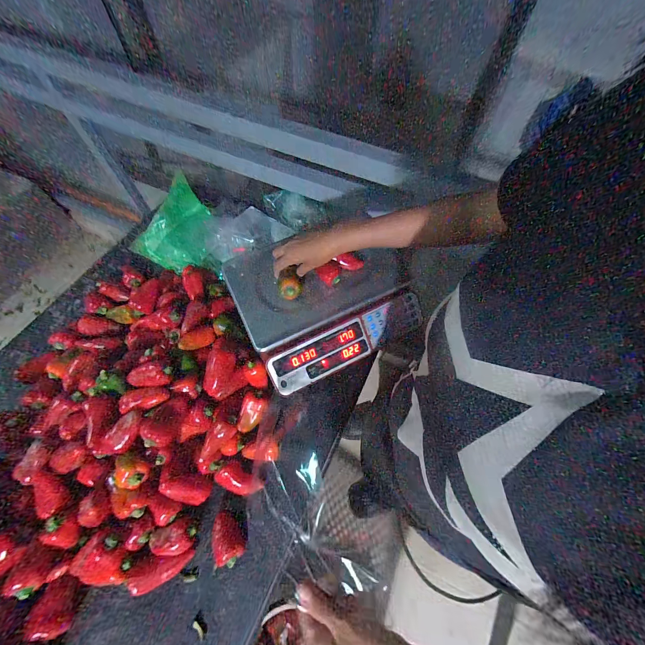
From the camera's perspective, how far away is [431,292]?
58.0cm

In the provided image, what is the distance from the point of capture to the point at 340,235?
0.473 meters

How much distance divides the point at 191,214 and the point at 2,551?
2.284 ft

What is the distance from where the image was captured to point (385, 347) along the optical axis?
0.615 meters

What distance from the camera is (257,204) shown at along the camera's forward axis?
0.787 meters

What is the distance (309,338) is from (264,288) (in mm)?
136

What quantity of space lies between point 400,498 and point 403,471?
0.044m

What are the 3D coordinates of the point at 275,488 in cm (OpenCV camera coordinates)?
(-8.4, 29.8, 51.7)

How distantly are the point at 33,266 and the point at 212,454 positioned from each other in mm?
1678

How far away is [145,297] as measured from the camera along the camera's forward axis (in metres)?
0.635

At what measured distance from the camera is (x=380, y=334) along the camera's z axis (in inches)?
23.87

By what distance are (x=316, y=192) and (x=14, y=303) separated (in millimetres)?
1579

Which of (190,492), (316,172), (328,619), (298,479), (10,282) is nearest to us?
(328,619)

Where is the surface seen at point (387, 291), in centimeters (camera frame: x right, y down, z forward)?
(13.4, -6.3, 58.9)

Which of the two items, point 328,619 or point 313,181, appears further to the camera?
point 313,181

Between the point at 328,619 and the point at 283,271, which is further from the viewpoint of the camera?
the point at 283,271

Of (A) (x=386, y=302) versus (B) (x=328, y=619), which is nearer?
(B) (x=328, y=619)

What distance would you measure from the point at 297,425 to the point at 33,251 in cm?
170.3

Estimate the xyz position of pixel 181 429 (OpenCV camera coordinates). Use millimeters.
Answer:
(-250, 190, 509)

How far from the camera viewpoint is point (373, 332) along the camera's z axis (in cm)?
59.9

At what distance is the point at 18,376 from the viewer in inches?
22.13

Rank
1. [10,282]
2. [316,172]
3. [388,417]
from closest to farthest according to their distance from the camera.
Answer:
[388,417]
[316,172]
[10,282]

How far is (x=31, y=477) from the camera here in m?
0.454
